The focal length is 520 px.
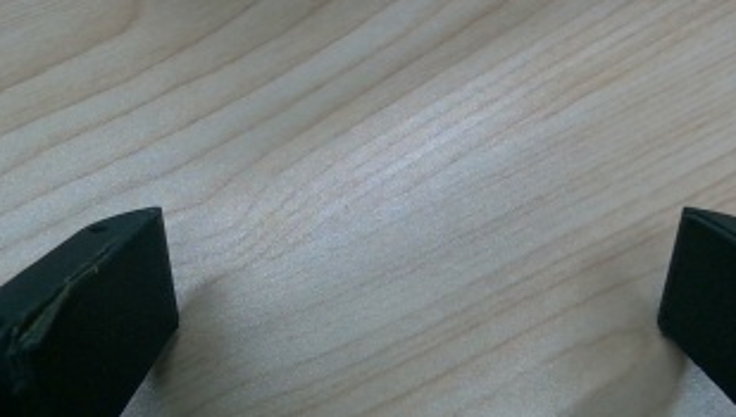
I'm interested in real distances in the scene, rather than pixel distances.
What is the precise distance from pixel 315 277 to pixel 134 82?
0.278ft

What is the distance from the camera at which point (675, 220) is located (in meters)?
0.14

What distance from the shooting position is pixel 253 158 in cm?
14.5

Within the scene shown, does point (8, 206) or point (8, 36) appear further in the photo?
point (8, 36)

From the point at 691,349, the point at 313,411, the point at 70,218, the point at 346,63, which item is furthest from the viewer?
the point at 346,63

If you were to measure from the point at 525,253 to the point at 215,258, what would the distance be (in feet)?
0.26

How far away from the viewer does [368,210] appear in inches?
5.44

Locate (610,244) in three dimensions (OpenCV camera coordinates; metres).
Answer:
(0.064, 0.009, 0.134)

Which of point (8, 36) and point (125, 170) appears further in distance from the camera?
point (8, 36)

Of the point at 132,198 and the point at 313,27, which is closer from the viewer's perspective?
the point at 132,198

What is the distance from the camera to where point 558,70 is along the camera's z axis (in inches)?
6.38

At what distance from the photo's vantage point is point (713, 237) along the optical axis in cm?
8.3

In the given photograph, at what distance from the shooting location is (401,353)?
12.0 centimetres

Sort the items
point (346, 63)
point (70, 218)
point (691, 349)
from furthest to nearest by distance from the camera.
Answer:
point (346, 63)
point (70, 218)
point (691, 349)

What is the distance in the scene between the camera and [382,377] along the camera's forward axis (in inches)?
4.63

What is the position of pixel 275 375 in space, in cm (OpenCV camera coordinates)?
(-2.1, 3.8, 11.8)

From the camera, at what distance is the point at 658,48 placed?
0.17 meters

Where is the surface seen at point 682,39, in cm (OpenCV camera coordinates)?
(10.4, -5.6, 16.9)

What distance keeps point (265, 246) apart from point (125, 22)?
9.5 centimetres

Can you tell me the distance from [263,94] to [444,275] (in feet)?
0.25

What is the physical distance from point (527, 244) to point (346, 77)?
7.3cm

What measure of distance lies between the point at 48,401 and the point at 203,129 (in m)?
0.10

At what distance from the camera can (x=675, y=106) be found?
0.16 meters
